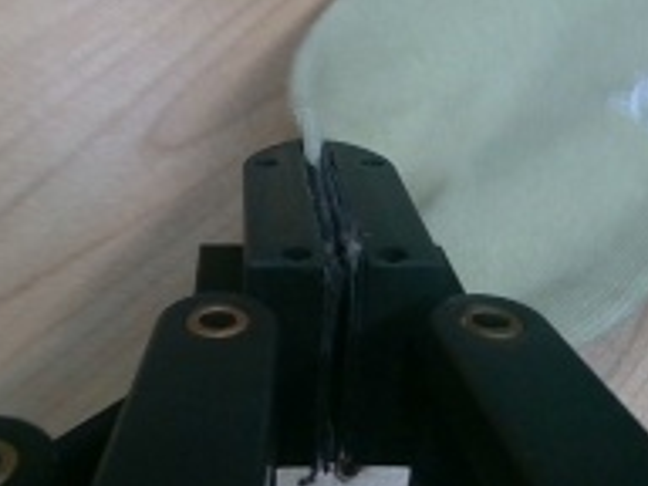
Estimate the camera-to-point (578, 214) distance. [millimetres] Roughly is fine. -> I'd estimate 129 millimetres.
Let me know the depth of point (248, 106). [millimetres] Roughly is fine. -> I'd estimate 127 millimetres.
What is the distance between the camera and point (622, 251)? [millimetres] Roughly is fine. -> Approximately 131 millimetres.
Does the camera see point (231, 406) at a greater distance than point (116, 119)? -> nope
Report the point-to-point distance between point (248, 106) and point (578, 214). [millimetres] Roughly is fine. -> It's about 59 millimetres.
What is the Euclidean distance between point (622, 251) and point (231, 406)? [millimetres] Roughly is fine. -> Close to 92 millimetres.
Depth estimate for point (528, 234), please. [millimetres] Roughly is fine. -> Approximately 122 millimetres.
